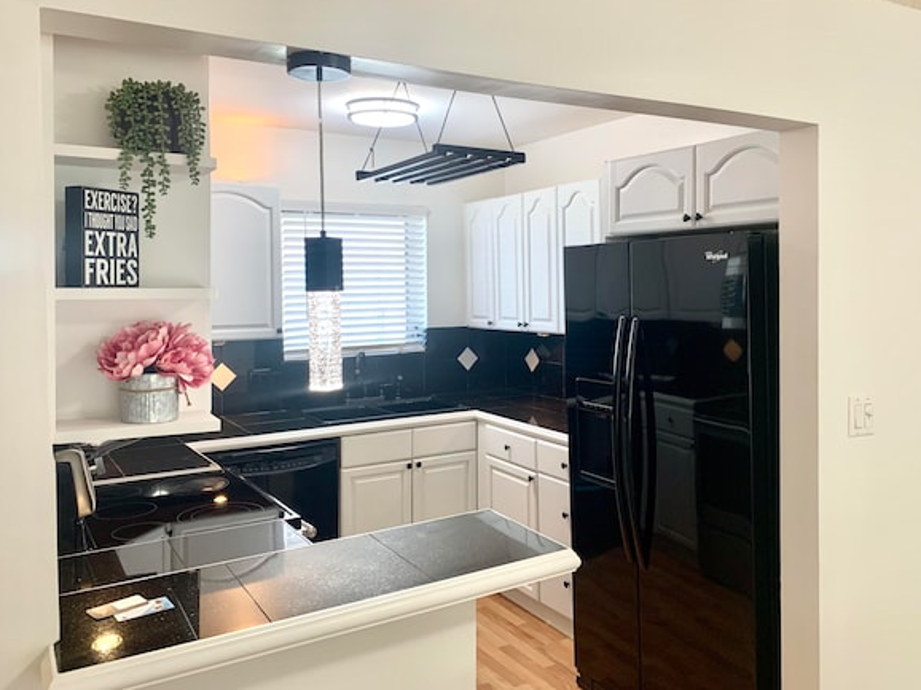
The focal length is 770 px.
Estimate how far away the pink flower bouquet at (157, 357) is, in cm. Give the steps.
Edges: (99, 345), (214, 362)
True span ≈ 26.8 cm
Span in pixels = √((214 − 99)² + (362 − 345)²) = 116 px
Depth = focal length × true span / span in pixels = 770 × 26.8 / 116 = 177.9 cm
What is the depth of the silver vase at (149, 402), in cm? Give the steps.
Edges: (117, 395), (180, 395)
True span ≈ 14.4 cm
Span in pixels = 180 − 117 = 63 px
Depth = focal length × true span / span in pixels = 770 × 14.4 / 63 = 176.0 cm
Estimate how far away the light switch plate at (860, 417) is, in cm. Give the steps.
Edges: (860, 396), (861, 436)
True span ≈ 11.4 cm
Span in pixels = √((861 − 860)² + (436 − 396)²) = 40 px
Depth = focal length × true span / span in pixels = 770 × 11.4 / 40 = 219.4 cm
